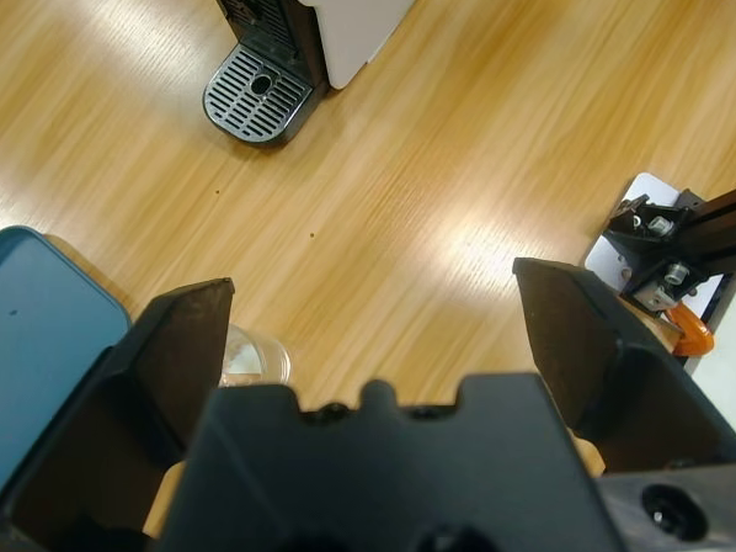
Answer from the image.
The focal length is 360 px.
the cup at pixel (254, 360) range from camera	320 millimeters
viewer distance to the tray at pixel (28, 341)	325 millimeters
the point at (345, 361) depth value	316 millimeters
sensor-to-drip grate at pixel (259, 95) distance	336 millimeters
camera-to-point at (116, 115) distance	365 millimeters
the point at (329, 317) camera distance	324 millimeters
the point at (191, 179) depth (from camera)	351 millimeters
